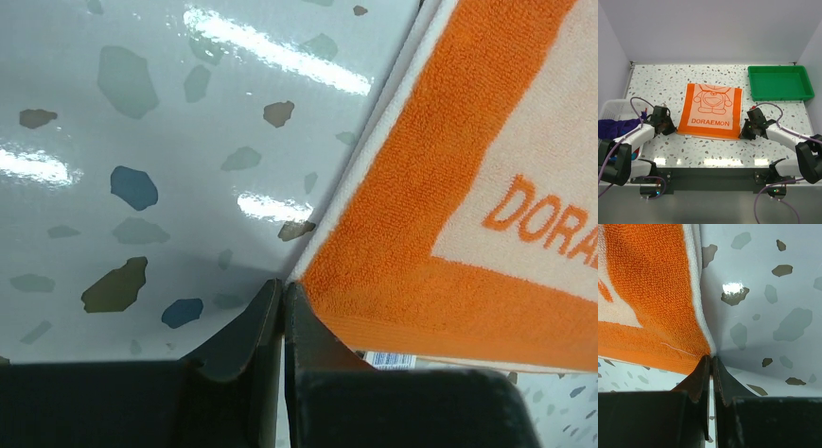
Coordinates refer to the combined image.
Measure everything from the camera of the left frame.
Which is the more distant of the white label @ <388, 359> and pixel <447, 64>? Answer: The white label @ <388, 359>
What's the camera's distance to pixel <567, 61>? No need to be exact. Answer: About 16 cm
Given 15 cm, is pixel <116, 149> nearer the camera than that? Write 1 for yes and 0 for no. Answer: 1
